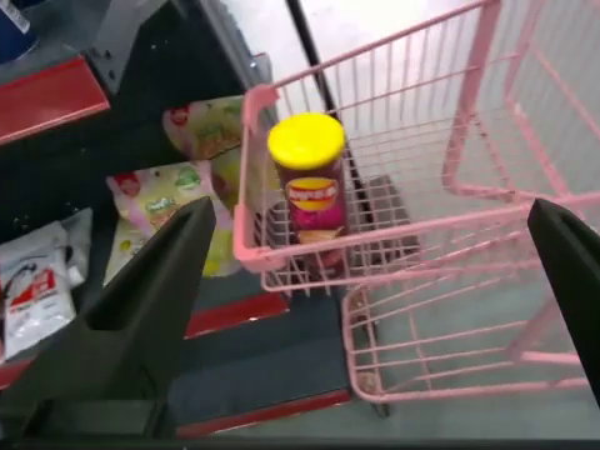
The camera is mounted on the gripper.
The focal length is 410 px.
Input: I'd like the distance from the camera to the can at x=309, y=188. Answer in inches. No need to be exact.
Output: I'd estimate 15 inches.
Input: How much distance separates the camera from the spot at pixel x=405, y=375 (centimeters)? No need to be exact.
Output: 96 centimeters.
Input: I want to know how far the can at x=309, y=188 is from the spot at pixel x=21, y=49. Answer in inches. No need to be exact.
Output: approx 10 inches
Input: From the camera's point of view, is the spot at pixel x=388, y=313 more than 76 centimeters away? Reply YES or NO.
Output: YES
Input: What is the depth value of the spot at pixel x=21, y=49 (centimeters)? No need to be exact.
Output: 36 centimeters or so.
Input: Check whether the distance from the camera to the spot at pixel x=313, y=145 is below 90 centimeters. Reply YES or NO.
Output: YES
